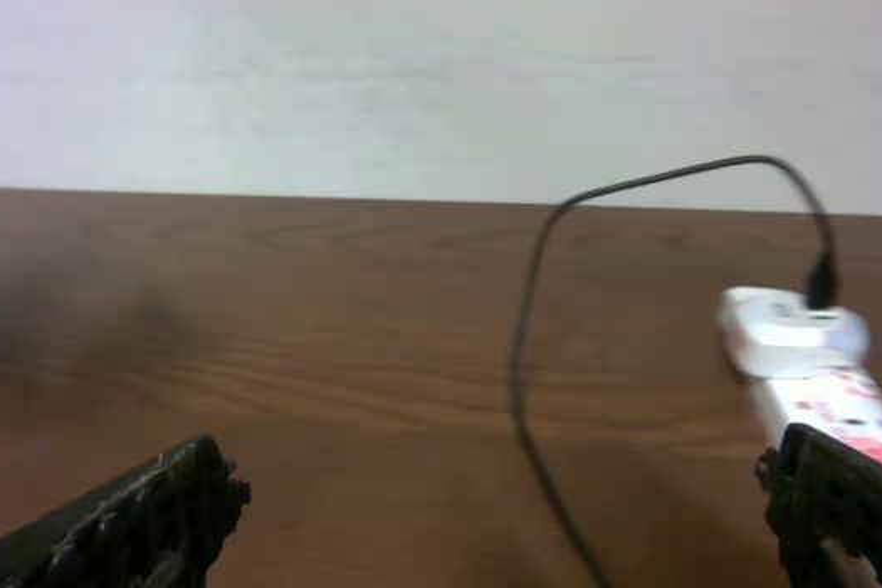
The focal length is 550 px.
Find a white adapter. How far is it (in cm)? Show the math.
Location: (793, 345)
Edge pixels: (768, 434), (871, 379)
Apparent size = √((871 - 768)² + (434 - 379)²) = 117 px
True size ≈ 7.0 cm
Depth = focal length × true size / apparent size = 550 × 7.0 / 117 = 32.9 cm
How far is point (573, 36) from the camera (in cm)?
52.0
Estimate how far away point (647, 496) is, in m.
0.282
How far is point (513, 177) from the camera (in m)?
0.598
